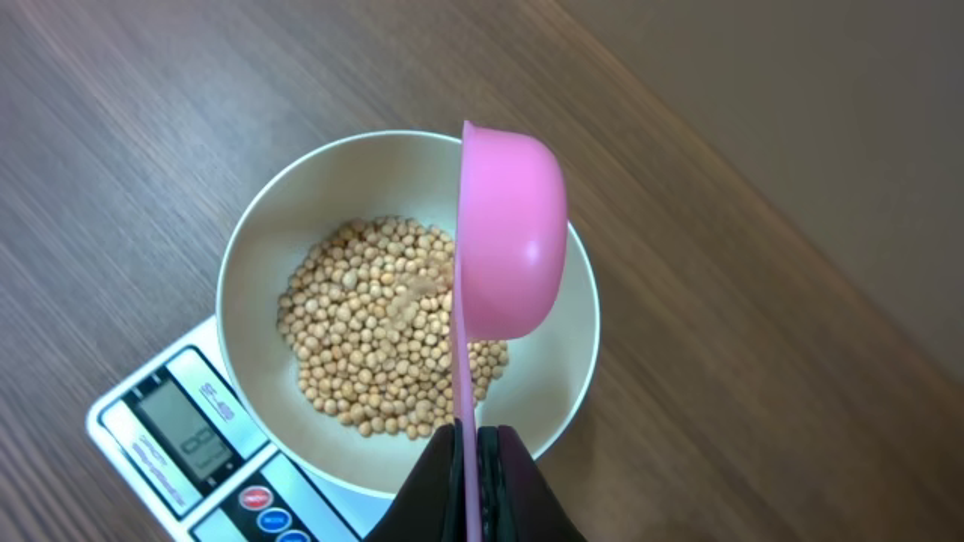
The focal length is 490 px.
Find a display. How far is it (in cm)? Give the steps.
Location: (186, 429)
Edges: (154, 392), (216, 468)
Apparent size = √((216 - 154)² + (468 - 392)²) = 98 px
Physical size ≈ 5.0 cm
Distance = focal length · physical size / apparent size = 490 · 5.0 / 98 = 25.0 cm
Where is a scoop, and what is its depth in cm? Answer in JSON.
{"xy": [509, 231], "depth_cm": 11.6}
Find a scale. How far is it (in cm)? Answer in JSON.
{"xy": [222, 488], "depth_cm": 23.9}
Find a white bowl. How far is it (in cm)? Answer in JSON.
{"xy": [380, 173], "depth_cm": 25.3}
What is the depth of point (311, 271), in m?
0.257
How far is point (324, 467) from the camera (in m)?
0.186
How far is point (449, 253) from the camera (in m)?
0.287
